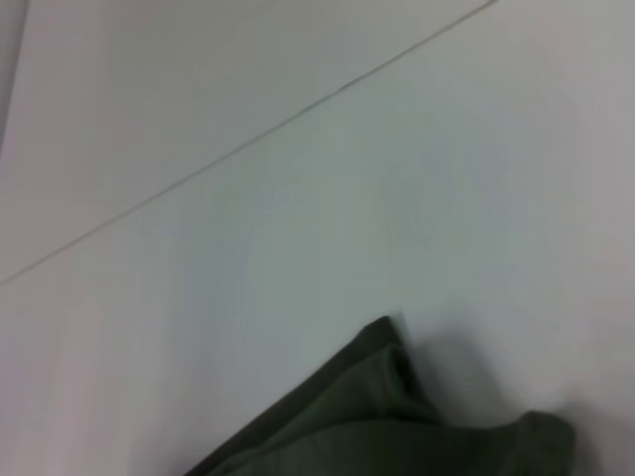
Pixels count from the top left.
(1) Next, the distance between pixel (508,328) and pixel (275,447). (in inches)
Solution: 5.4 inches.
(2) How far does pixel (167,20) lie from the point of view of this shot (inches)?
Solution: 22.6 inches.
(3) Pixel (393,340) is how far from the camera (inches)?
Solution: 11.3 inches.
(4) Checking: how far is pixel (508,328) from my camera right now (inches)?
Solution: 9.9 inches.
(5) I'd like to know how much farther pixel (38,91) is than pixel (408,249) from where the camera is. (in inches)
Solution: 19.1 inches.
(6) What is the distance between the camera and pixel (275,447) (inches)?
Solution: 12.2 inches.
